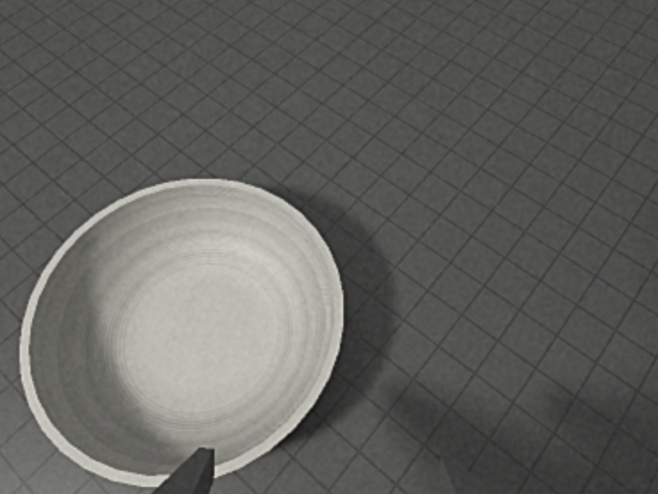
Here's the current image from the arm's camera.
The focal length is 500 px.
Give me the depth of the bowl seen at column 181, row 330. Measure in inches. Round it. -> 8
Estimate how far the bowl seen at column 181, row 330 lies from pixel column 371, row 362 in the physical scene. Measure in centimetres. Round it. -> 8
